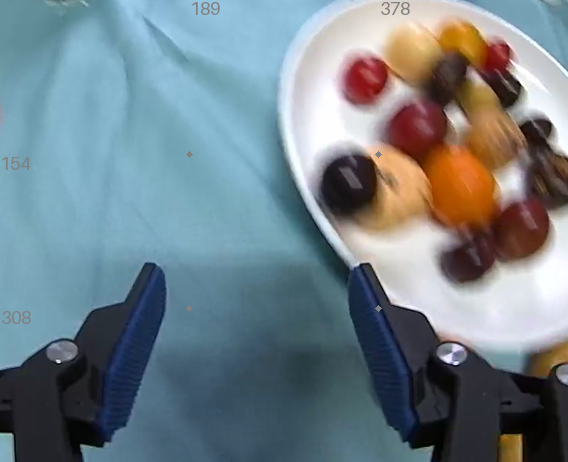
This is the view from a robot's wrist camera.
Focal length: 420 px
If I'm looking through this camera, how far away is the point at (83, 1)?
approximately 26.1 cm

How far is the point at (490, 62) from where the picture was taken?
approximately 26.1 cm

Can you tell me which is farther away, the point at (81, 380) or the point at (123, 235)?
the point at (123, 235)

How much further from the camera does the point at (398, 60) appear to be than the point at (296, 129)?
approximately 4.2 cm

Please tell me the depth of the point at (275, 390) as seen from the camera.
approximately 19.1 cm

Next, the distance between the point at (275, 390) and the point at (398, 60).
approximately 21.0 cm

